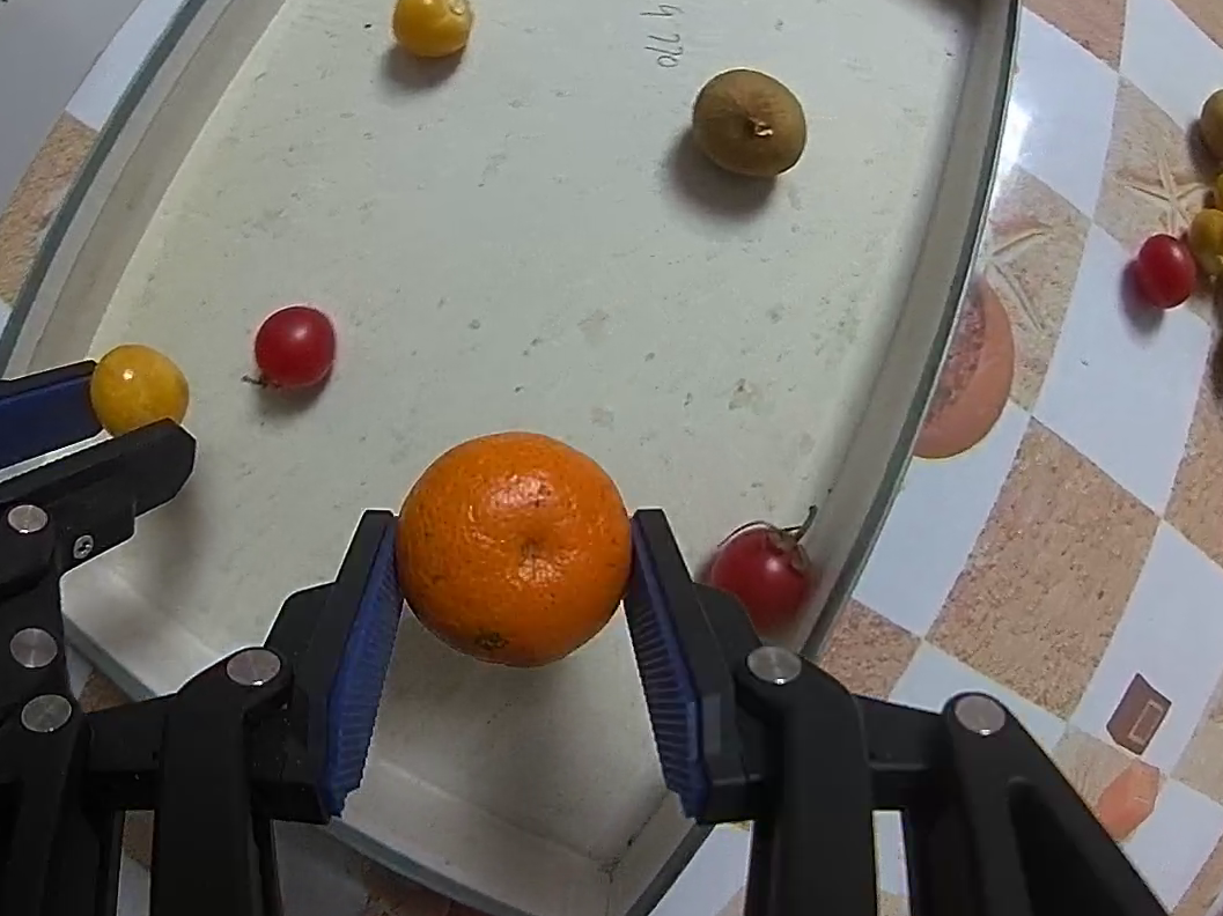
**Question:** Quick one: is the orange at pixel (x=511, y=526) under 60 millimetres wide? True or false?
**Answer:** true

**Question:** Could you estimate how far the orange at pixel (x=511, y=526) is from the camera? Roughly is fine. Don't use digits.
**Answer:** one hundred five millimetres

